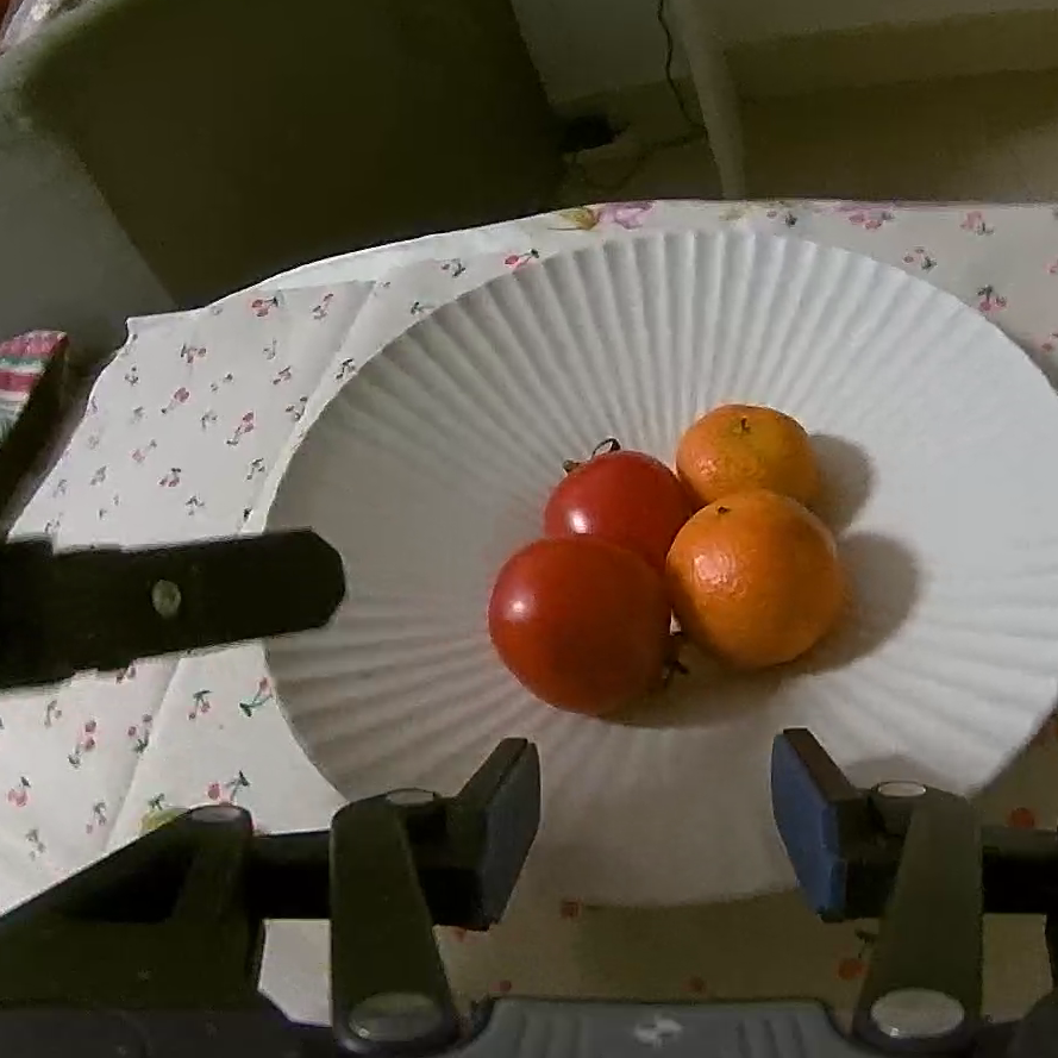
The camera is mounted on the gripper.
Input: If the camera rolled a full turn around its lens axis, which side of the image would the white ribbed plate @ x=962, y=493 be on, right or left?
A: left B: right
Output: B: right
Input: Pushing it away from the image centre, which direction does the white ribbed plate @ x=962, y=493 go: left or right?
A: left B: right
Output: B: right
